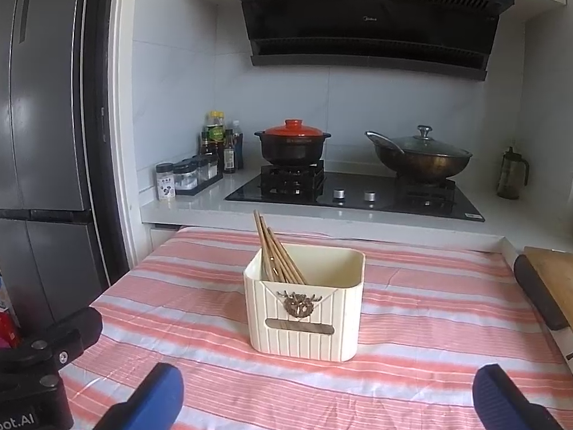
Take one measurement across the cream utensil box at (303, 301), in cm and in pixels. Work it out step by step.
True span: about 15.5 cm
Endpoints: (246, 296), (360, 306)
Apparent span = sqrt((360 - 246)^2 + (306 - 296)^2) = 114 px
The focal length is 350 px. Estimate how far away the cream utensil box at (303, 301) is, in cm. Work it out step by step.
Distance = focal length * true span / apparent span = 350 * 15.5 / 114 = 47.6 cm
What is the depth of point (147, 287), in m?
0.647
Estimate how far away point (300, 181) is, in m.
1.109
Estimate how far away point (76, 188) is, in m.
0.885
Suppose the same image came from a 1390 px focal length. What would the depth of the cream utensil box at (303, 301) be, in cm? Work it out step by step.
Distance = focal length * true span / apparent span = 1390 * 15.5 / 114 = 189.0 cm
